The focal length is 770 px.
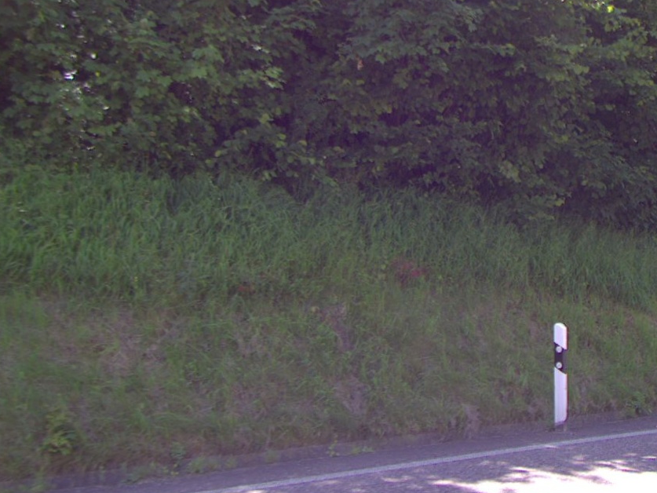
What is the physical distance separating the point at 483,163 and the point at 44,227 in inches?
262

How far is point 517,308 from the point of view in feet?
33.6

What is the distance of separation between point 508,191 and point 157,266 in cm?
753

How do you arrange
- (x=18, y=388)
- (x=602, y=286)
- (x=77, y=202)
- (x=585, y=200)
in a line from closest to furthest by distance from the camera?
(x=18, y=388), (x=77, y=202), (x=602, y=286), (x=585, y=200)

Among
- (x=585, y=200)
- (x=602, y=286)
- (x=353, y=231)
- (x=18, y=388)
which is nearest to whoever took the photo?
(x=18, y=388)

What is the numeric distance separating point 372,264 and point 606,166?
4978mm

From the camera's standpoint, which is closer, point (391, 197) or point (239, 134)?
point (239, 134)

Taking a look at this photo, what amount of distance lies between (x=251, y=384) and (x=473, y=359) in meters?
2.89

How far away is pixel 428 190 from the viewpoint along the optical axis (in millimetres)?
12320

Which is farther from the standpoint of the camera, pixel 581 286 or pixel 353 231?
pixel 581 286

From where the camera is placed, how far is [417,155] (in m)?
11.0

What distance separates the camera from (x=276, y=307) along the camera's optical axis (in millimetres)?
8406

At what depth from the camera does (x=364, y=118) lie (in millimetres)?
11096

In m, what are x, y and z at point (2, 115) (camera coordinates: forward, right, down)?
(10.02, -4.01, -1.55)

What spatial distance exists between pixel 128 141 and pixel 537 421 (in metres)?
5.76

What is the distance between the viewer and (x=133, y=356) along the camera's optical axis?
7.10 m

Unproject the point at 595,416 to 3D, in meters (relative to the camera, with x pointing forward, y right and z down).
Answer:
(8.90, 3.18, 1.94)

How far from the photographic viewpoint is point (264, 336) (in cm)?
786

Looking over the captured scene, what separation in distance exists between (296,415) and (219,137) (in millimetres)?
3890

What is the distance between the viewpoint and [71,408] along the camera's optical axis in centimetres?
643

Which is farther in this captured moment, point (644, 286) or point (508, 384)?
point (644, 286)

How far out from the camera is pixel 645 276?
39.5ft

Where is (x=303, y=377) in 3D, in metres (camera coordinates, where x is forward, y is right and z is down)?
(7.63, -0.24, 1.25)
